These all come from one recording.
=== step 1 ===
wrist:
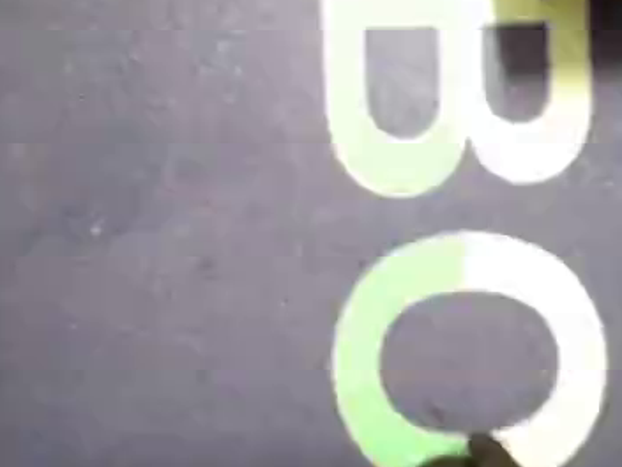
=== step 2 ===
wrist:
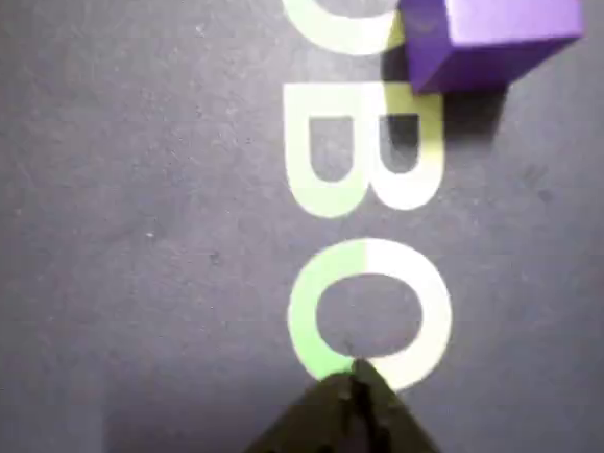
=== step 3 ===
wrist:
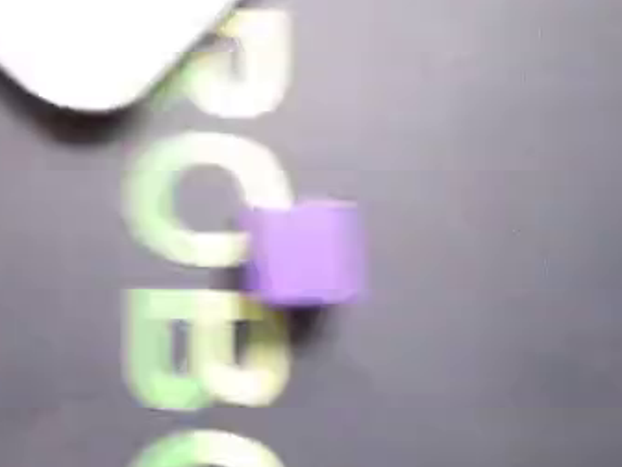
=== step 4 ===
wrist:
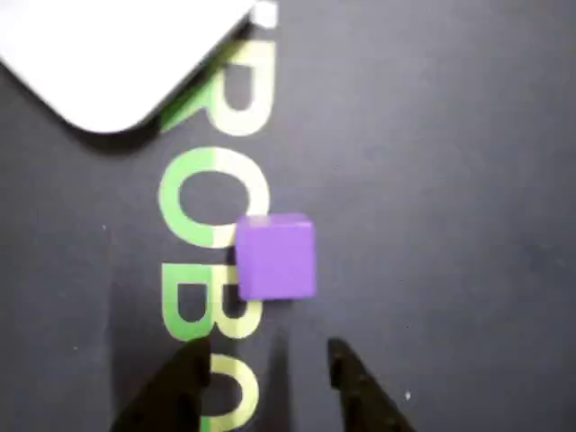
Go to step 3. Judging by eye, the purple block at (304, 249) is 0.146 m from the camera.
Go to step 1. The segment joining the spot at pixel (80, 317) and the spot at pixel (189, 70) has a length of 0.035 m.
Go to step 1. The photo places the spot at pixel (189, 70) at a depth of 0.081 m.
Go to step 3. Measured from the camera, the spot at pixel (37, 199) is 0.150 m away.
